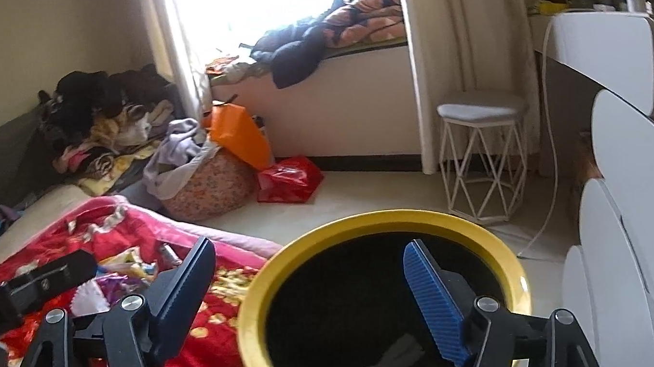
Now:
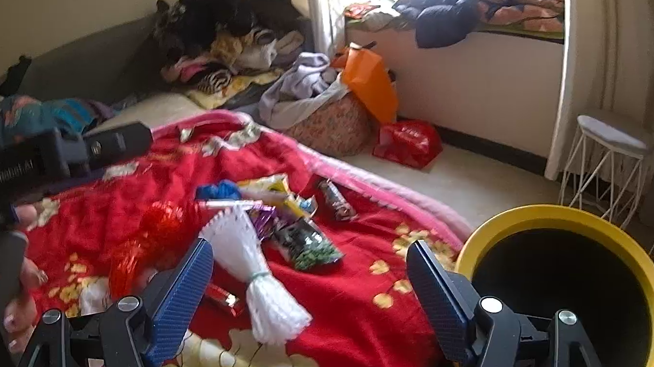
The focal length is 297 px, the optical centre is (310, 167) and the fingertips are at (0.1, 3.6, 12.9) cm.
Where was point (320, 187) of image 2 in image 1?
[160, 250]
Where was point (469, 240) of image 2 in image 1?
[264, 269]
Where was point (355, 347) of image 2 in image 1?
out of view
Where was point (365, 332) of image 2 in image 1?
[186, 359]
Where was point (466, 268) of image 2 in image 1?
[258, 293]
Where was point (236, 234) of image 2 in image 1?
[91, 301]
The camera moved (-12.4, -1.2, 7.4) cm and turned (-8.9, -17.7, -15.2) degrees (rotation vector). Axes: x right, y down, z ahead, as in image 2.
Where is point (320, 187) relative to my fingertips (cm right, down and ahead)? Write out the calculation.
Same point in image 1: (160, 250)
Lens distortion: too large to triangulate
Depth ≈ 38.1 cm
Right of the camera = (x - centre x) * depth / focal length = (320 - 310) * 38.1 / 297 = 1.3 cm
Down from the camera = (y - centre y) * depth / focal length = (187 - 167) * 38.1 / 297 = 2.6 cm
From the fingertips = (right, down, depth) - fingertips = (1.3, 2.6, 38.1) - (0.1, 3.6, 12.9) = (1.2, -1.0, 25.2) cm
Between the fingers? no
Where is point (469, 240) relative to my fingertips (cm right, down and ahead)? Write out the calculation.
Same point in image 1: (264, 269)
Lens distortion: too large to triangulate
Depth ≈ 23.9 cm
Right of the camera ≈ 14.7 cm
Down from the camera ≈ 6.7 cm
From the fingertips = (right, down, depth) - fingertips = (14.7, 6.7, 23.9) - (0.1, 3.6, 12.9) = (14.6, 3.1, 11.0) cm
Between the fingers? no
